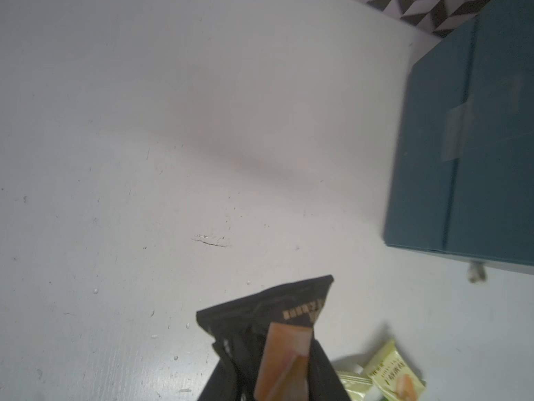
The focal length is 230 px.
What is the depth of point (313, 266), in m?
0.269
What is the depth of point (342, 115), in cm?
28.3
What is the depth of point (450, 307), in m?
0.307
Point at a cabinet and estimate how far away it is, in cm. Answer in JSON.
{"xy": [484, 135], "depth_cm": 19.1}
